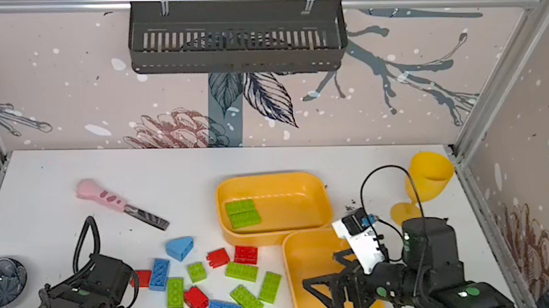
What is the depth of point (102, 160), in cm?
127.7
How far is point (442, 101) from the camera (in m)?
1.192
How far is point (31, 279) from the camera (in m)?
1.008
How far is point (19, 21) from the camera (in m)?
1.024
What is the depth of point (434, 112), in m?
1.220
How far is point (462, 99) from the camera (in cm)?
118.5
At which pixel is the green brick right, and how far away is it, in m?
(271, 282), 1.002 m
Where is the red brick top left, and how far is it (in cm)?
(219, 258), 104.9 cm
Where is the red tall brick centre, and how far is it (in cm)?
(196, 300), 95.7 cm
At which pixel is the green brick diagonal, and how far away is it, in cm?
(242, 294), 98.2 cm
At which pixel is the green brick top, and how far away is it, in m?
(250, 274), 1.007 m
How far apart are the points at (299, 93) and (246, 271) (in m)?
0.458
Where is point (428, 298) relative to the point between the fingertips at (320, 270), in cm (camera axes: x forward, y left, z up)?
-19.3, -9.5, -0.6
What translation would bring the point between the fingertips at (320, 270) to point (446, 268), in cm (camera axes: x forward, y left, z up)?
-18.2, -12.3, 3.1
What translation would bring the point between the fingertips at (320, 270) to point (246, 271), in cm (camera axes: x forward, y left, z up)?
19.3, 10.8, -3.3
